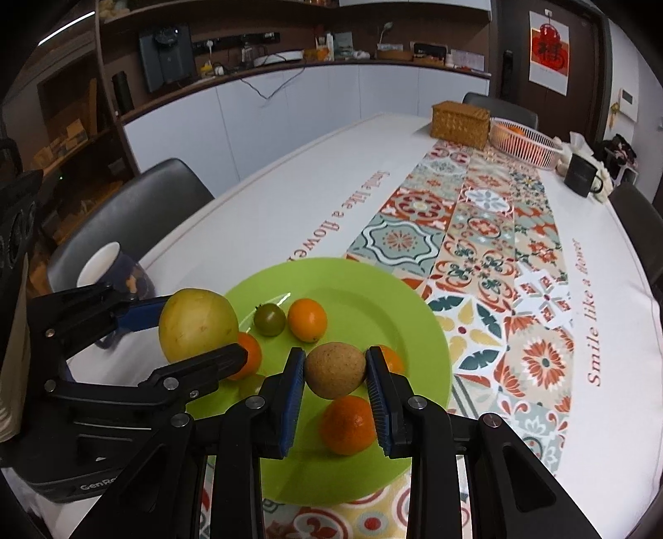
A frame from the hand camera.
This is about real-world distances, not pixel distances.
the point at [159, 222]–the point at [203, 187] distance ... 4.6 inches
Euclidean distance the point at [200, 352] to the point at [134, 304] ... 2.2 inches
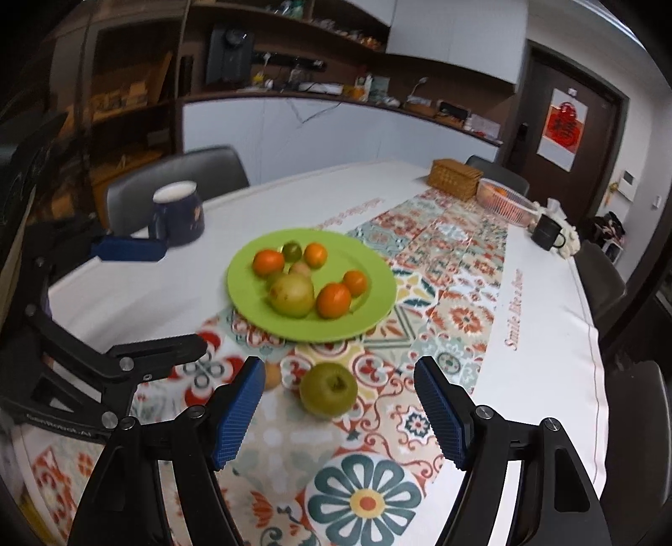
the point at [242, 497]–the point at [465, 224] distance ... 27.6 inches
Euclidean distance the point at [209, 187] to the point at [163, 365] ... 21.9 inches
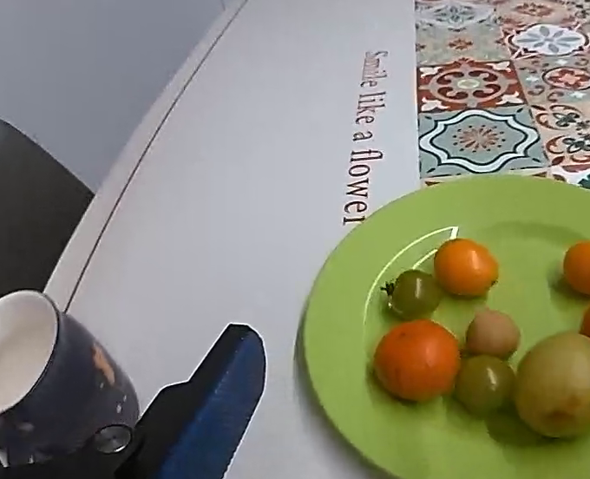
the point at [337, 173]–the point at [380, 33] distance ... 10.5 inches
Euclidean distance the point at [359, 311] to the point at [160, 457] ... 8.8 inches
